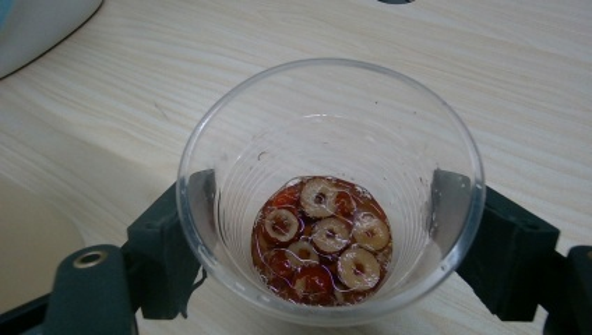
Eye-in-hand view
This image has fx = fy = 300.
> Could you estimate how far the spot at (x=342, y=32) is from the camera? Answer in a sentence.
Its depth is about 25.4 cm.
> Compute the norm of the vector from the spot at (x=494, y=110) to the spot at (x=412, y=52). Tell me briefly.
7.6 cm or so.
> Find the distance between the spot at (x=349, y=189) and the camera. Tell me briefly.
Maybe 13.1 cm.
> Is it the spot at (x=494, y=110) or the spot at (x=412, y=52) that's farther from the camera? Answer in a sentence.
The spot at (x=412, y=52) is the more distant one.
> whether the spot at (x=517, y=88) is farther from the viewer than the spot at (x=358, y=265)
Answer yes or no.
yes
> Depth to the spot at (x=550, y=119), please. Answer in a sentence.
I'd estimate 19.5 cm.
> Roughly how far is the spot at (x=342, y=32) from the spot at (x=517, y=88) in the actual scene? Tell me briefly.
13.6 cm
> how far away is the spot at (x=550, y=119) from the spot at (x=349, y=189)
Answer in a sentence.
It comes to 16.1 cm.
